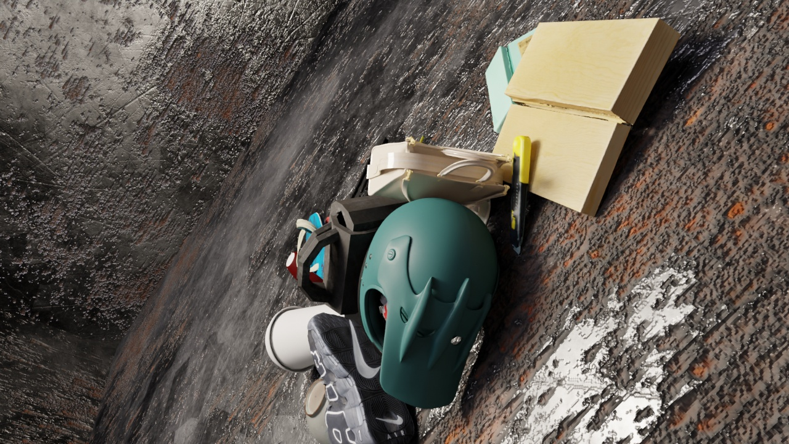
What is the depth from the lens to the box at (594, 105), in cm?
80.3
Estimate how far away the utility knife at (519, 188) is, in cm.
81.6
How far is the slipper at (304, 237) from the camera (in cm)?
111.1
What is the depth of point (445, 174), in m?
0.78
